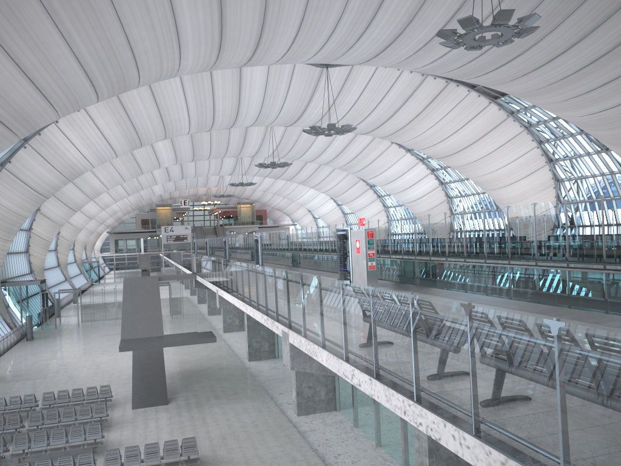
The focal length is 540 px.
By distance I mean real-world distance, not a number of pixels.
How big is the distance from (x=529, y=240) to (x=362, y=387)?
782 centimetres

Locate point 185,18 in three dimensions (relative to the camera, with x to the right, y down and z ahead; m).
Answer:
(-5.37, -9.19, 23.07)

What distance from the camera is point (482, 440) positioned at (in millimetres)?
4185

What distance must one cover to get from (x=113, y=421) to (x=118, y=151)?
27.1 metres

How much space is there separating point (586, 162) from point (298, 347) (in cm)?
4433

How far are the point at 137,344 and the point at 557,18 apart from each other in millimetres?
25615

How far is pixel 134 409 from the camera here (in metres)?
21.7

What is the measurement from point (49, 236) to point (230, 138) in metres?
22.1

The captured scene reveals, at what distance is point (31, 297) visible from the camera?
4426 cm

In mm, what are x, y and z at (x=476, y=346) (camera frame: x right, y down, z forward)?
(1303, 890, 4210)

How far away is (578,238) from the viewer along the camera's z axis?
11.3 metres

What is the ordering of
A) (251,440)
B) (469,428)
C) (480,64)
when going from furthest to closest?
(480,64)
(251,440)
(469,428)

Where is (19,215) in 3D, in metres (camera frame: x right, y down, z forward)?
(-21.70, -1.29, 40.04)

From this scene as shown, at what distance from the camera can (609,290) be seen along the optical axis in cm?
871

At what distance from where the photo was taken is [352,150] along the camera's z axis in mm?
64375

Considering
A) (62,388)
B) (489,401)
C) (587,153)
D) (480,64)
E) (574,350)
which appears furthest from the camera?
(587,153)

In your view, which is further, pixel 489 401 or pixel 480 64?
pixel 480 64

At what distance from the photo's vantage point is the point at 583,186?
47975 millimetres

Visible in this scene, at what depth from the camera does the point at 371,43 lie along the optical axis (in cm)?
2920

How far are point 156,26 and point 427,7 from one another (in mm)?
12923

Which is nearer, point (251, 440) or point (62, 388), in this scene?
point (251, 440)

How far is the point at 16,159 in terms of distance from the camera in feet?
120

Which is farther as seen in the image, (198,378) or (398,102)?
(398,102)
